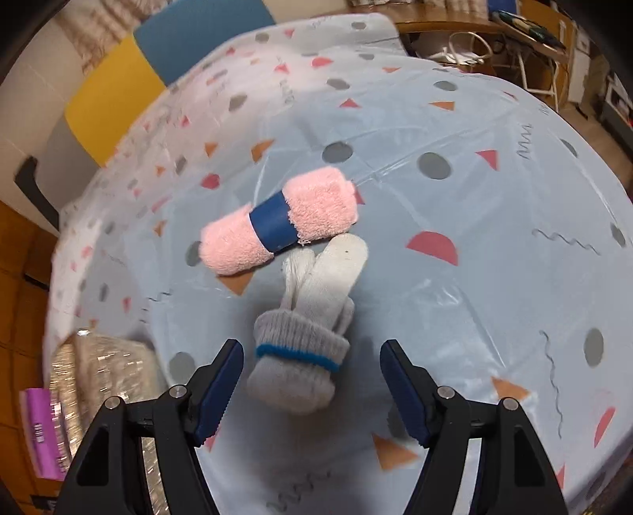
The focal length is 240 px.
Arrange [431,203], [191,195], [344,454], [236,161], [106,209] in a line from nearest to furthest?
[344,454] → [431,203] → [236,161] → [191,195] → [106,209]

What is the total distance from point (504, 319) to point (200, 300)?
0.810ft

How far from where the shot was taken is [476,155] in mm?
168

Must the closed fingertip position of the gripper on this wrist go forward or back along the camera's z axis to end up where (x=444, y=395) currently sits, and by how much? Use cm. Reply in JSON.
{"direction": "back", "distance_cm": 6.1}

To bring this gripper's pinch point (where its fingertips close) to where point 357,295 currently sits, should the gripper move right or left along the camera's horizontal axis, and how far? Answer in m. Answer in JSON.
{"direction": "right", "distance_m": 0.030}

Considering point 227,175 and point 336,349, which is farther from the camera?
point 227,175

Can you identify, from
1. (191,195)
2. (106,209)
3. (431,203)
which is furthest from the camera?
(106,209)

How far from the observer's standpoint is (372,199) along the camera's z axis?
18.6cm

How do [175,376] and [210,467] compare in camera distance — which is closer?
[210,467]

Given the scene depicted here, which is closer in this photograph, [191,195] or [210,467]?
[210,467]

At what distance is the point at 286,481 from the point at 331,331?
0.405ft

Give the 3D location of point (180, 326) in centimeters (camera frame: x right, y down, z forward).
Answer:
(-12.6, 4.7, 20.6)

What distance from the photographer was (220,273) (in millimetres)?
190

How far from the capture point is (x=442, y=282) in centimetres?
14.8

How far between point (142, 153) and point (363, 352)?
668 mm

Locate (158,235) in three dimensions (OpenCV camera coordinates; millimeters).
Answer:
(-198, -54, 267)

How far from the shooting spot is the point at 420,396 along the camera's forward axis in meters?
0.071

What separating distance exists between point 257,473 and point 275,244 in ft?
0.589

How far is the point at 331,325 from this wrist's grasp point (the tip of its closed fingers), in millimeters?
17

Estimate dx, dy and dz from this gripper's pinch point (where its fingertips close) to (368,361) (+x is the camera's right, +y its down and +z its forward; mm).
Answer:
(36, 18, 18)

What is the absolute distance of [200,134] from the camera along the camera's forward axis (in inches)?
11.32

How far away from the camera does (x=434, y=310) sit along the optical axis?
0.144 meters

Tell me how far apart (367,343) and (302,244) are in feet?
0.300

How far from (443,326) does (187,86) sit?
621 millimetres

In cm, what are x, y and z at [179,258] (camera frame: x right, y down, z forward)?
(-14.4, -2.1, 23.7)

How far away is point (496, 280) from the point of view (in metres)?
0.133

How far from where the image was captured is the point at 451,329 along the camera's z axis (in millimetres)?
136
